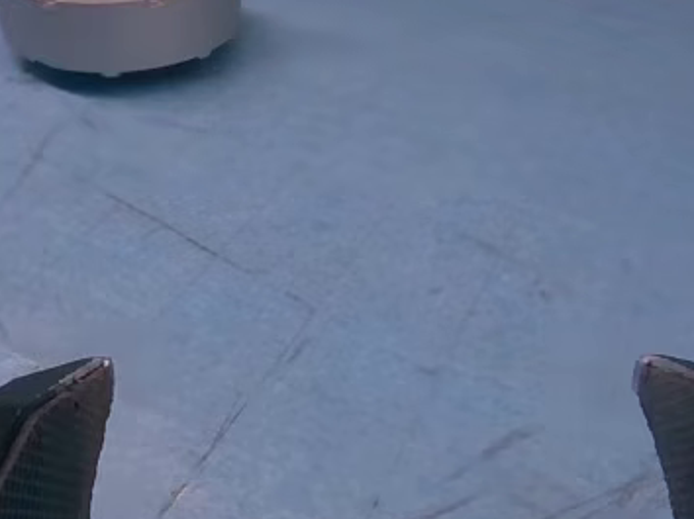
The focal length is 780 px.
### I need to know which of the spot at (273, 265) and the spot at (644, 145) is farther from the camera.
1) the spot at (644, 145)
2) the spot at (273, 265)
1) the spot at (644, 145)

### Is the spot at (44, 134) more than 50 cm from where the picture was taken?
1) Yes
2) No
2) No

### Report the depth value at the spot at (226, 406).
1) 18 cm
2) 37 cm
1) 18 cm

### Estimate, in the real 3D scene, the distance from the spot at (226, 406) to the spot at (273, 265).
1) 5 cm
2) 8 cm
1) 5 cm

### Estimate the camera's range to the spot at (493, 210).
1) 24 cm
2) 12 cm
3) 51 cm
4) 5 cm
1) 24 cm

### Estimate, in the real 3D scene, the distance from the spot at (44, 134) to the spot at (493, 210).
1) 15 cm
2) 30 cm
1) 15 cm

